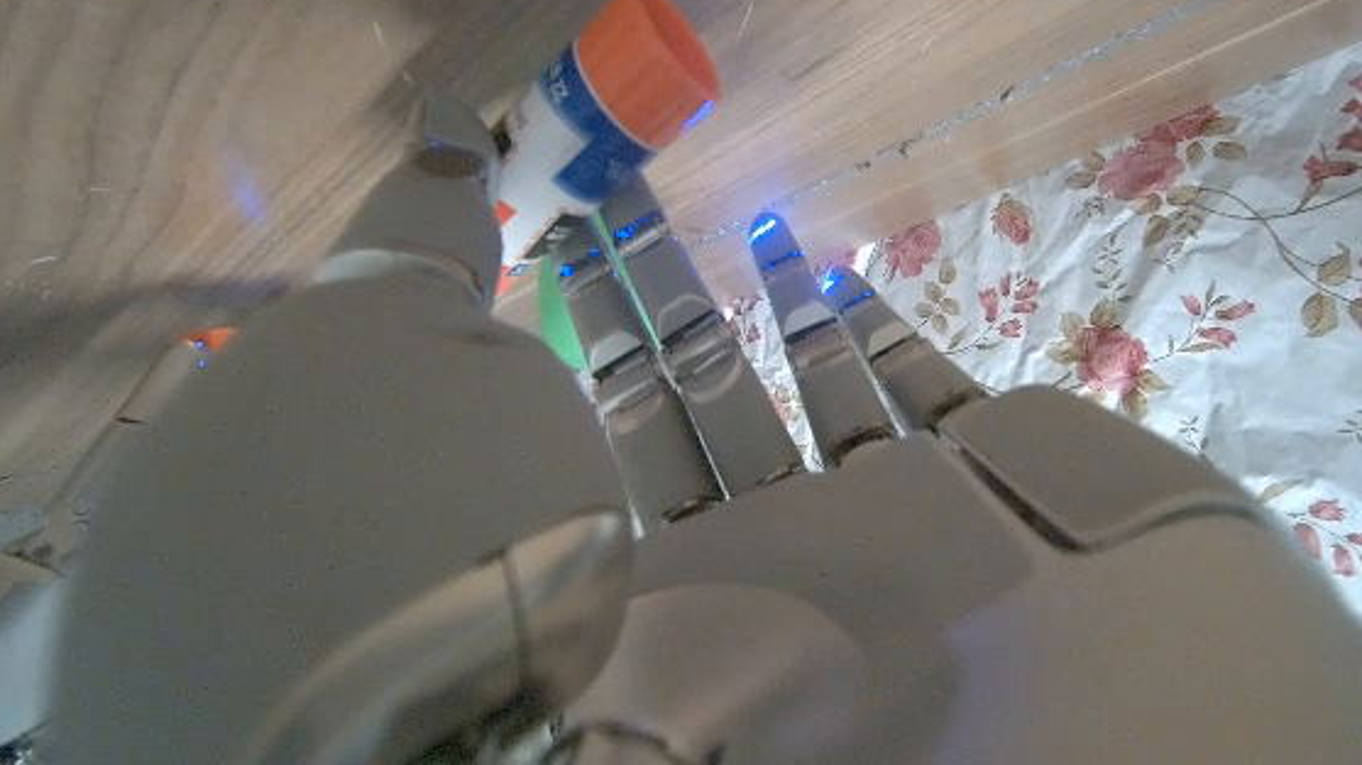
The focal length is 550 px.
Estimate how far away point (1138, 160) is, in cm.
47.8
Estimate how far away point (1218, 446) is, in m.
0.45
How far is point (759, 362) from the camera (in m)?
0.67
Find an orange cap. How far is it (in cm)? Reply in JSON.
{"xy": [641, 54], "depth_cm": 9.9}
